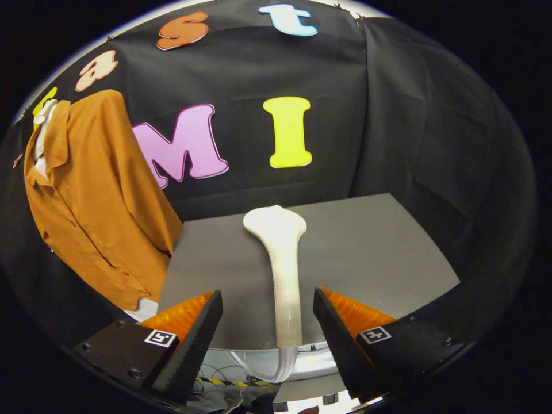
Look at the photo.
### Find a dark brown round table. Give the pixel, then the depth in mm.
I can't see the dark brown round table here.

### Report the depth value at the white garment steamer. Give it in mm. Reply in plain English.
From where the picture was taken, the white garment steamer is about 241 millimetres away.

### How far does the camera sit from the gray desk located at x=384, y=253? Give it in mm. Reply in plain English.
The gray desk located at x=384, y=253 lies at roughly 294 millimetres from the camera.

